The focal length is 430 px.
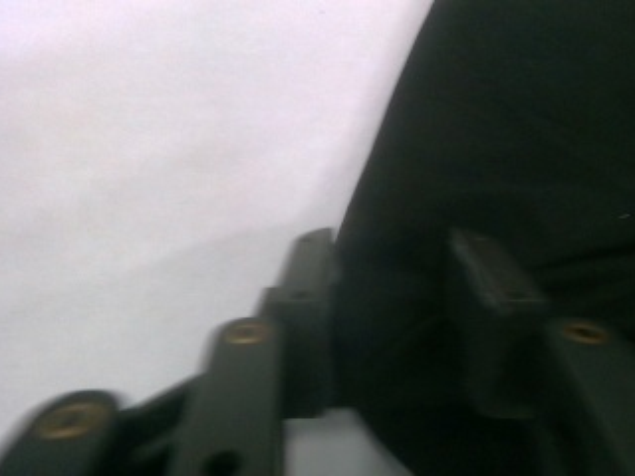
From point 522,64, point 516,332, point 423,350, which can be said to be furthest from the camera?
point 522,64

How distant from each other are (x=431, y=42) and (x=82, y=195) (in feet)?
0.35

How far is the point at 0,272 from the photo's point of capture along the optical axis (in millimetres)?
103

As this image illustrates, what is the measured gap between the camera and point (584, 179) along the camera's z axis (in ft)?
0.42

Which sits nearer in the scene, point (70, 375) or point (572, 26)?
point (70, 375)

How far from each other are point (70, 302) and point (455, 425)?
0.09 metres

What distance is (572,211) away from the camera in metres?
0.12

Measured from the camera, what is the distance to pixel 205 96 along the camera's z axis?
12.2cm

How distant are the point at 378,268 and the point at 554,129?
3.26 inches

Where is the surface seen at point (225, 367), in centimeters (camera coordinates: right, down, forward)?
(-1.3, 1.9, 6.2)

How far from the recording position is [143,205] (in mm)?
111

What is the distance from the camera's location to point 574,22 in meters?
0.15

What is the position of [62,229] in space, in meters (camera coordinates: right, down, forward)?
(-0.060, -0.002, 0.107)

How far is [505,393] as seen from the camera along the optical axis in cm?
7.2

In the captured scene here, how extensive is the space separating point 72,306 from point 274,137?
0.07 m

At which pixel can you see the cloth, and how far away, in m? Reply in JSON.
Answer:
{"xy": [572, 149], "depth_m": 0.131}

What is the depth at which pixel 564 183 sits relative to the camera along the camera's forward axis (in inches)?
4.91

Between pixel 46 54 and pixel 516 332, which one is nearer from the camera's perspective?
pixel 516 332
